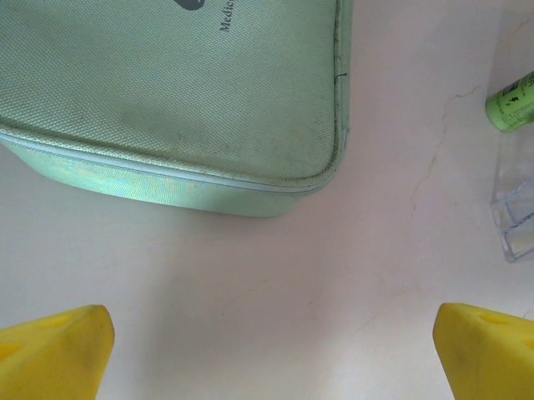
### fingers -> the small green tube at (512,101): lateral, vertical, depth? Roughly is fine.
27 cm to the right, 2 cm up and 30 cm forward, gripper frame.

### how much do i slide the jaws over and up or down so they're lined up on the pale-green pouch at (174,83)
Roughly is fine.
I'd say 6 cm to the left and 5 cm up.

### What's the approach-axis offset to the pale-green pouch at (174,83) from the fingertips? Roughly is fine.
Around 13 cm to go.

